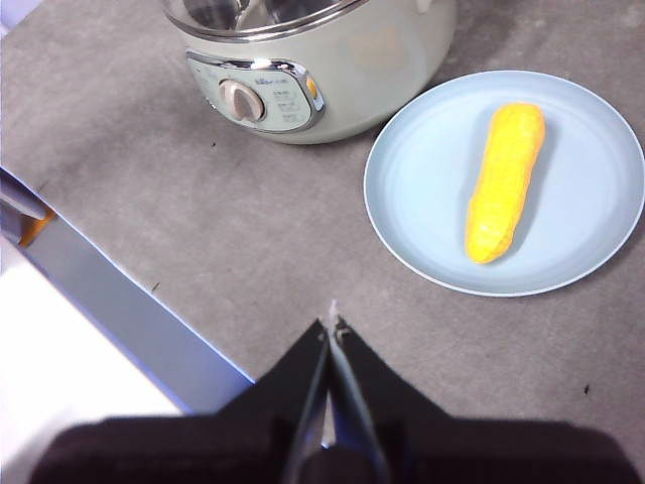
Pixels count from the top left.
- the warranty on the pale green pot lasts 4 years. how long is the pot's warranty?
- the pot's warranty lasts 4 years.
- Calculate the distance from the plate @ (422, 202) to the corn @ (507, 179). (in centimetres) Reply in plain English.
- Approximately 6.9 cm.
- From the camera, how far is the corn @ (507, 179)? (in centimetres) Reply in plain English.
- I'd say 32.5 cm.
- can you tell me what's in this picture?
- a dark gripper points over a grey surface with a yellow corn cob on a light blue plate and a pale green cooking pot behind it.
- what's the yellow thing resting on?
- a light blue plate
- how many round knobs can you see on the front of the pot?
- one
